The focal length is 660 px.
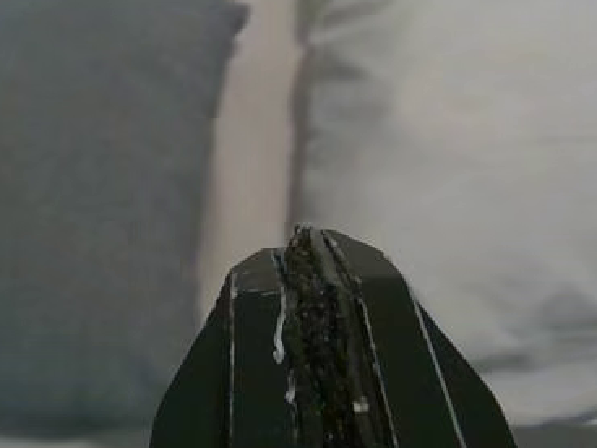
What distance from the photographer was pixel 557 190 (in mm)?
397

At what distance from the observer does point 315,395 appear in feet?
0.233

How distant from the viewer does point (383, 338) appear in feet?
0.240

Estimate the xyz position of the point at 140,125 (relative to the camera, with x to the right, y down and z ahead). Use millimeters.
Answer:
(-108, -67, 443)

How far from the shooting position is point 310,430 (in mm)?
67

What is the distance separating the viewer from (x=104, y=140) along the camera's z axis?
0.429 metres

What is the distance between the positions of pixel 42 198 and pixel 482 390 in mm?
378

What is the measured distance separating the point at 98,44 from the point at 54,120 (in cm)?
8.2

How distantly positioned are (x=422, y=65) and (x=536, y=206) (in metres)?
0.121

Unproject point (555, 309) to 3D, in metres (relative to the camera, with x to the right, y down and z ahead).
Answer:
(0.145, 0.048, 0.390)

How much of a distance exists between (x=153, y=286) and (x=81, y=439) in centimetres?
13.9

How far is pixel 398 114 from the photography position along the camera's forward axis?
1.427ft

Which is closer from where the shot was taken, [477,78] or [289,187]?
[477,78]

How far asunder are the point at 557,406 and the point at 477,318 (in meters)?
0.079

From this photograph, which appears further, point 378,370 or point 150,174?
point 150,174

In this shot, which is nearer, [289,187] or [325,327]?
[325,327]

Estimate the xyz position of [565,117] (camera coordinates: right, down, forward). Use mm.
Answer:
(161, -65, 413)

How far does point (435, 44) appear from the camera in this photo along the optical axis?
45.1 centimetres

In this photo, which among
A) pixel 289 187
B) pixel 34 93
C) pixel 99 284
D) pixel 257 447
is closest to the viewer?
pixel 257 447

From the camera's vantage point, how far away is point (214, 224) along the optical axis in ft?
1.769

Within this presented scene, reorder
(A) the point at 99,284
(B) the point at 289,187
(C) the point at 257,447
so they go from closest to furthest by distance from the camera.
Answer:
(C) the point at 257,447 → (A) the point at 99,284 → (B) the point at 289,187

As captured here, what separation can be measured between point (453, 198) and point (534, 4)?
0.161 m

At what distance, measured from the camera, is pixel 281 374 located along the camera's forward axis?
0.231ft
